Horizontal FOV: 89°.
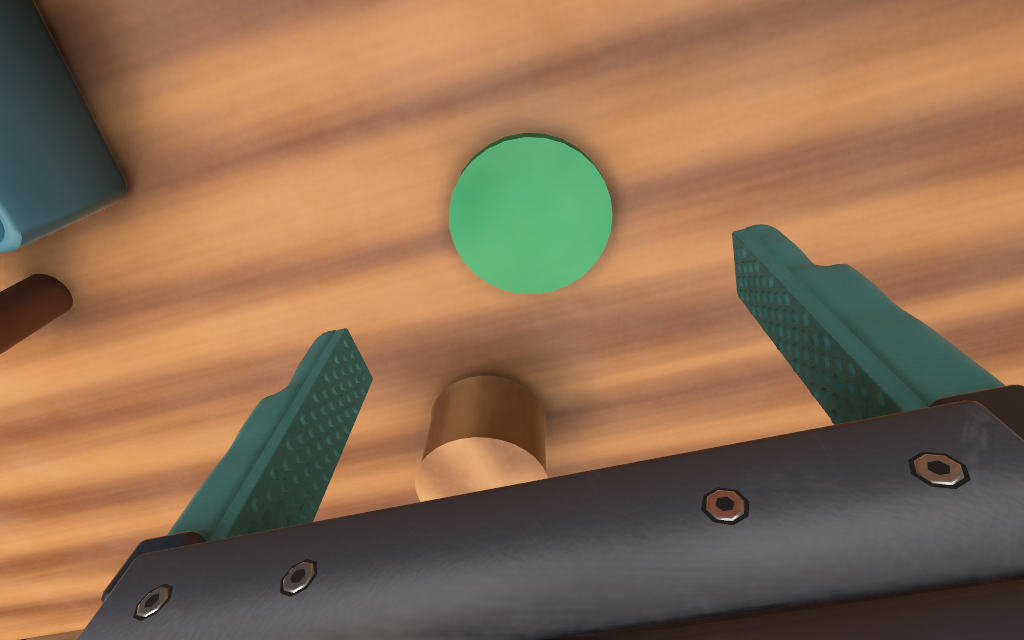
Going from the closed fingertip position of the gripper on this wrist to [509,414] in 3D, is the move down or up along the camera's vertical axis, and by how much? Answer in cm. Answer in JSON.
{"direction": "down", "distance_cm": 4.4}

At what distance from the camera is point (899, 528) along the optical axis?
49 mm

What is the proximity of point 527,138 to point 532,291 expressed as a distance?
0.204 ft

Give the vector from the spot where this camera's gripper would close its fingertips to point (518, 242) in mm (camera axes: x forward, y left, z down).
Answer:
(58, 5, -28)

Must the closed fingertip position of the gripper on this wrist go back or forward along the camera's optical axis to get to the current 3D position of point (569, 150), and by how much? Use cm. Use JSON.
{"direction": "forward", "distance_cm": 4.0}

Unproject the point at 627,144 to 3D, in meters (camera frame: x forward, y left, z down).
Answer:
(0.198, -0.044, -0.066)

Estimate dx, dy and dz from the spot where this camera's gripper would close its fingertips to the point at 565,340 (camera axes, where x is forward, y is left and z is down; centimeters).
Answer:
(9.0, -1.8, 1.2)

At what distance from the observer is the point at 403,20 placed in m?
0.180

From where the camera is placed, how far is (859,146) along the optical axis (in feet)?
0.645

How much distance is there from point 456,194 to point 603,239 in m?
0.060

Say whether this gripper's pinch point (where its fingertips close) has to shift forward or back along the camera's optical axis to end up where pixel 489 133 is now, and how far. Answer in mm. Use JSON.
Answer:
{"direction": "forward", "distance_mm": 45}

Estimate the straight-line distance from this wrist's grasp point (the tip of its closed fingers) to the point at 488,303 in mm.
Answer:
83

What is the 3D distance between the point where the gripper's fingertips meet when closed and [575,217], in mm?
67

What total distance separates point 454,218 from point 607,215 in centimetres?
6.0

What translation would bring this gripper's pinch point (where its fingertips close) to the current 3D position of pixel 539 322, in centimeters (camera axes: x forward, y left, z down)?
(8.6, -0.5, 0.4)

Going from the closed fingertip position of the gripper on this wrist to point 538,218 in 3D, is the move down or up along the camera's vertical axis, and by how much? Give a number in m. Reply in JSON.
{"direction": "up", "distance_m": 0.037}

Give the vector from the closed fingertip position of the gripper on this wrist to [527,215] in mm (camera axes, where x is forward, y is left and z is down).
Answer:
(52, 1, -38)

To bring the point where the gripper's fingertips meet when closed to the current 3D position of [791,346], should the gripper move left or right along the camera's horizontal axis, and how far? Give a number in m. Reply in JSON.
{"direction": "right", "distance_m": 0.053}

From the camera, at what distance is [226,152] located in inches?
8.01

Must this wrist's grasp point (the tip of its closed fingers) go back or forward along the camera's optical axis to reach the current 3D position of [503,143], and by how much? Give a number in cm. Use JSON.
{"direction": "forward", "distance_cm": 3.9}
